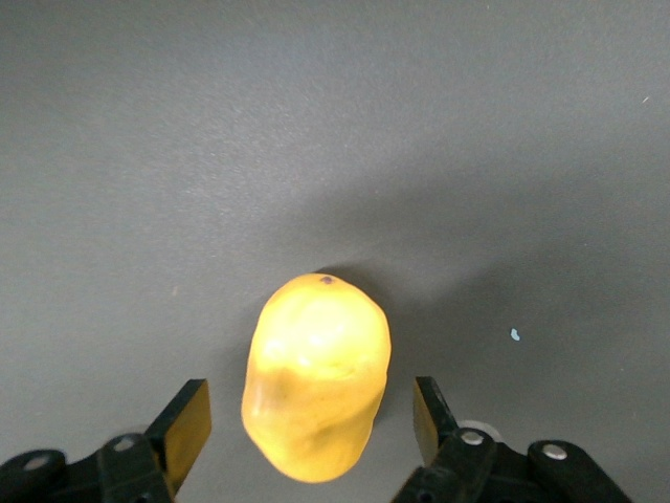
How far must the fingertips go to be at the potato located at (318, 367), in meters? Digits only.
0.024

